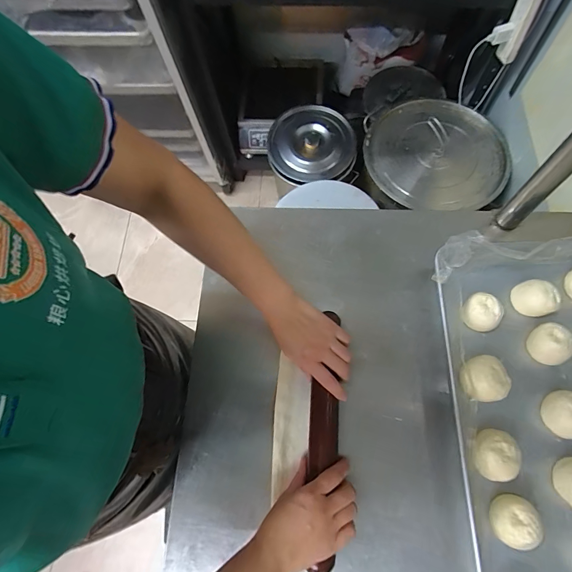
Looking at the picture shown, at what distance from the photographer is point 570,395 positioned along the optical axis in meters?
0.424

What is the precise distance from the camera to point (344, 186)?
1106 mm

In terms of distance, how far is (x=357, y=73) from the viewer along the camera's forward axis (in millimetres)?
1469

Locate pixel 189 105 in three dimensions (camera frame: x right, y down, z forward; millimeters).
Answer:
(-323, -612, 1193)

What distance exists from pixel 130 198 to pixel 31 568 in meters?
0.341

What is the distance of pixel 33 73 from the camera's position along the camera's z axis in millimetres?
224

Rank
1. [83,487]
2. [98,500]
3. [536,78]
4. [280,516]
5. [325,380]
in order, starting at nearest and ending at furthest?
[83,487]
[98,500]
[280,516]
[325,380]
[536,78]

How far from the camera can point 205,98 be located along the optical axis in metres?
1.284

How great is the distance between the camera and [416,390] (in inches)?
18.48

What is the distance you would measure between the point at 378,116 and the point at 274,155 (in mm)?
395

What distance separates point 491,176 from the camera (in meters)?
1.033

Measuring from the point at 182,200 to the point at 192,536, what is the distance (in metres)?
0.422

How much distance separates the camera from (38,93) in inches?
8.87

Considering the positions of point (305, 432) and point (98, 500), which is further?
point (305, 432)

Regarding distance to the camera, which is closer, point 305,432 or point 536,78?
point 305,432

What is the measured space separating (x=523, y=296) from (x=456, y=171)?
0.703 meters

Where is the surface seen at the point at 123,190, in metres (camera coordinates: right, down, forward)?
(-0.153, -0.091, 0.336)

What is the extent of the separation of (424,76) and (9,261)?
1585mm

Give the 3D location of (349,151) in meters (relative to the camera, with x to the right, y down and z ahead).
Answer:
(0.232, -0.477, 1.194)

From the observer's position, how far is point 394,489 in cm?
43.3

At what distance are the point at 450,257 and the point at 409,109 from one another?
0.884 meters

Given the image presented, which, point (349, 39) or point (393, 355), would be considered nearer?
point (393, 355)

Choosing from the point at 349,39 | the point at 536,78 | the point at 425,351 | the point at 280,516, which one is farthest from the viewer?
the point at 349,39
